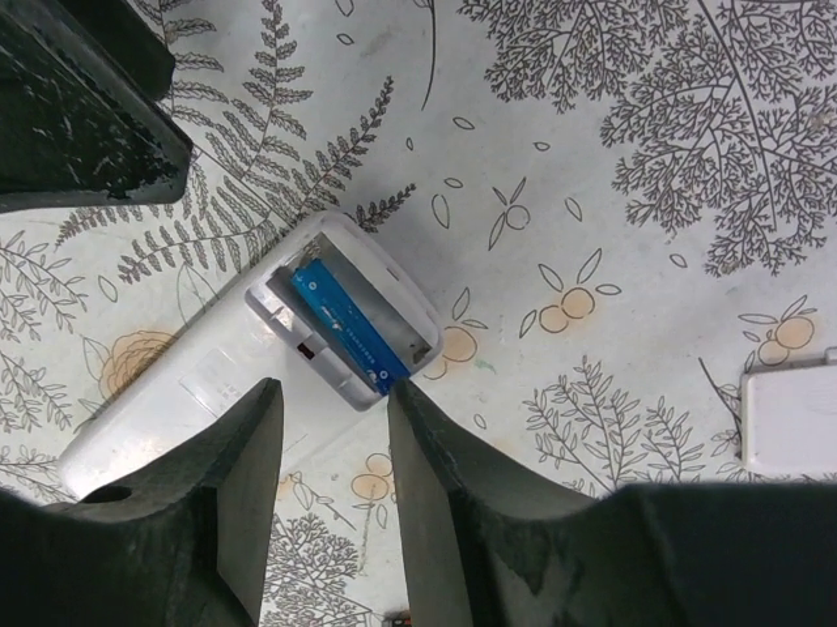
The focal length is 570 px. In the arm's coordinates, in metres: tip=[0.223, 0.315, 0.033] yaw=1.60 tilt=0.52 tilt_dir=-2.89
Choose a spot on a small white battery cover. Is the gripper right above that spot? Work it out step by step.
Small white battery cover: at (815, 408)
Going straight down, the gripper lands at: (340, 368)
Gap right in the picture ≈ 0.136 m
Gap up in the picture ≈ -0.011 m
Picture right, in the arm's axes = (cos(yaw), sin(yaw)) = (cos(1.60), sin(1.60)) = (-0.029, 1.000)
Picture up, in the arm's axes = (-sin(yaw), cos(yaw)) = (-1.000, -0.029)
Move = gap right × picture right + gap up × picture up = 0.136 × (-0.029, 1.000) + (-0.011) × (-1.000, -0.029) = (0.007, 0.136) m
Target = tip + move = (0.223, 0.315) + (0.007, 0.136) = (0.230, 0.451) m
Length of the move = √(0.007² + 0.136²) = 0.136 m
Lined up (within 0.02 m)? 0.136 ≥ 0.02, so no
